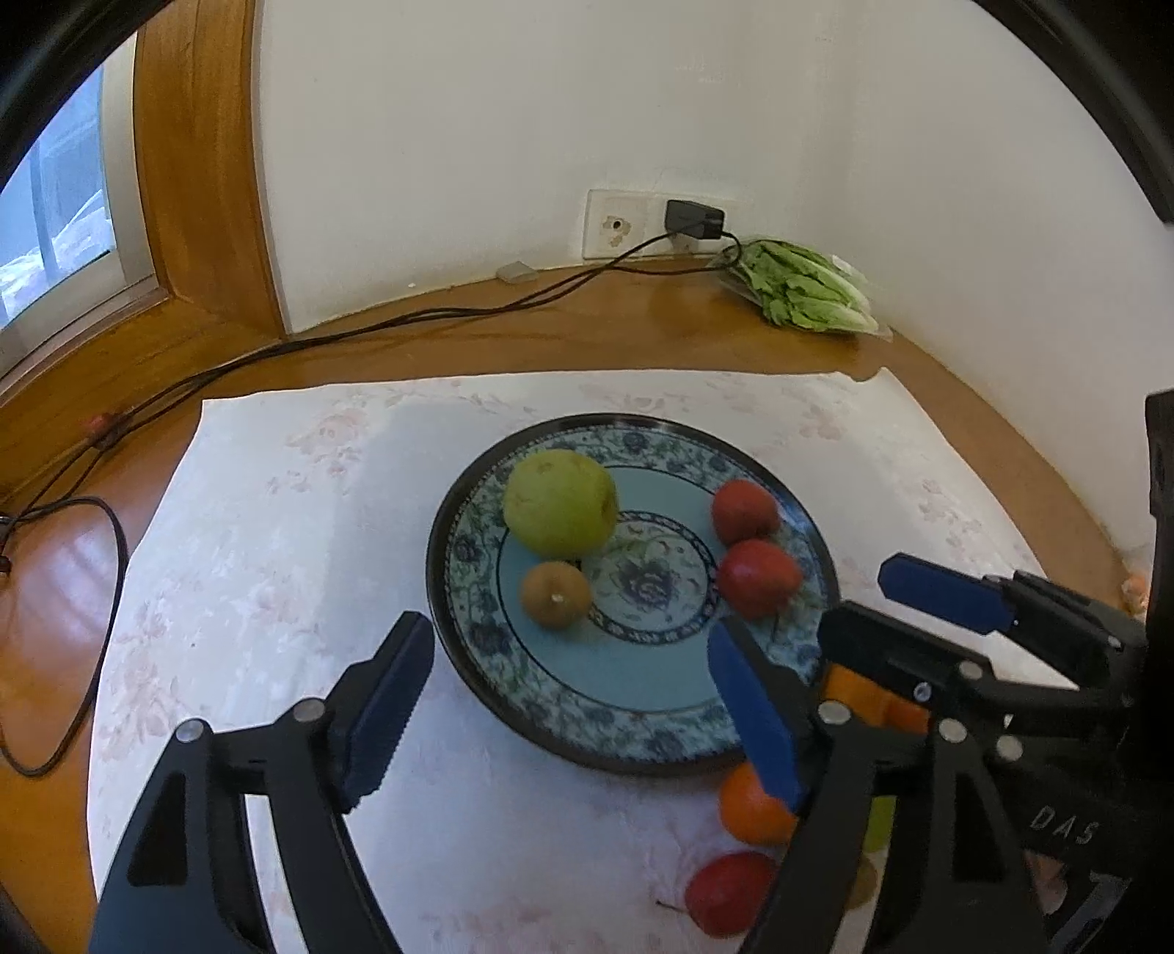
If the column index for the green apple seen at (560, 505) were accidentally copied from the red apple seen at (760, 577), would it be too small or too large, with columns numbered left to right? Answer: too large
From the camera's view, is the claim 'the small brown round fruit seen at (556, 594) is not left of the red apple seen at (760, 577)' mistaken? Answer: yes
